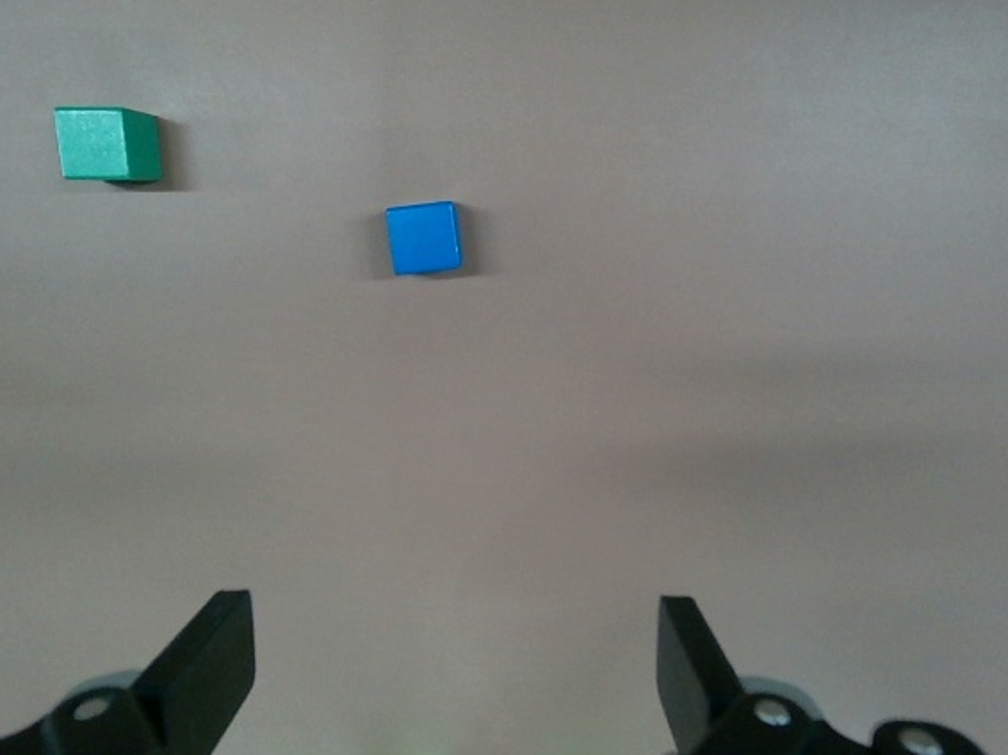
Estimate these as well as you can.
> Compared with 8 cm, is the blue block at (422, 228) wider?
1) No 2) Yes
1) No
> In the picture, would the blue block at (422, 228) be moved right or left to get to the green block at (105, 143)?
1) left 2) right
1) left
